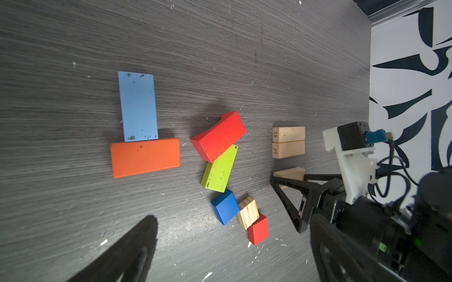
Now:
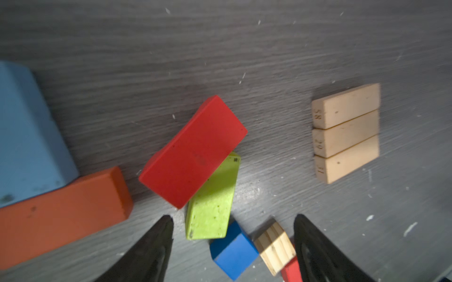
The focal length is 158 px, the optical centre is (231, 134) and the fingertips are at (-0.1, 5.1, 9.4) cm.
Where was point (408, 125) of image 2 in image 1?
[320, 154]
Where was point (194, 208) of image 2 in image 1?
[212, 169]
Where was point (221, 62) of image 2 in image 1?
[233, 97]
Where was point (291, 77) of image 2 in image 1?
[264, 112]
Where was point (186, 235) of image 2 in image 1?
[204, 186]
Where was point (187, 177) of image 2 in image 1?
[218, 145]
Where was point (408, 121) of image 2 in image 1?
[321, 151]
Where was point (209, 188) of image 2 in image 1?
[222, 159]
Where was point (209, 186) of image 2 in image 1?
[222, 158]
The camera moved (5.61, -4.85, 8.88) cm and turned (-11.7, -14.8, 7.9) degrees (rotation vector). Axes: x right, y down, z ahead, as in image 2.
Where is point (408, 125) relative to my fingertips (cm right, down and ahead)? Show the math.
In image 1: (320, 154)
Lens distortion: small
With the camera's turn undone = (320, 154) rotated by (11.7, 14.8, -7.9) degrees = (385, 104)
Parallax in x = 385 - 408 = -23 px
Pixels from centre = 385 - 231 = 154 px
Depth = (focal length * move right - pixels from centre * move ahead) / parallax = (158 * 5.61 - 154 * 8.88) / (-23) = (886.38 - 1367.52) / (-23) = -481.14 / (-23) = 20.9 cm
Right of the camera: about 23.4 cm
Down from the camera: about -1.0 cm
Offset = (right, down, depth) - fingertips = (23.4, -1.0, 20.9) - (-0.1, 5.1, 9.4) = (23.5, -6.1, 11.5) cm
Between the fingers? no
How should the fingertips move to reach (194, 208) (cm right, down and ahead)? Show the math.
In image 1: (212, 169)
Lens distortion: small
With the camera's turn undone = (212, 169) rotated by (11.7, 14.8, -7.9) degrees = (256, 136)
Parallax in y = 136 - 208 = -72 px
Pixels from centre = 136 - 134 = 2 px
Depth = (focal length * move down - pixels from centre * move ahead) / parallax = (158 * (-4.85) - 2 * 8.88) / (-72) = (-766.3 - 17.76) / (-72) = -784.06 / (-72) = 10.9 cm
Right of the camera: about -2.6 cm
Down from the camera: about 4.8 cm
Offset = (right, down, depth) - fingertips = (-2.6, 4.8, 10.9) - (-0.1, 5.1, 9.4) = (-2.5, -0.3, 1.5) cm
Between the fingers? maybe
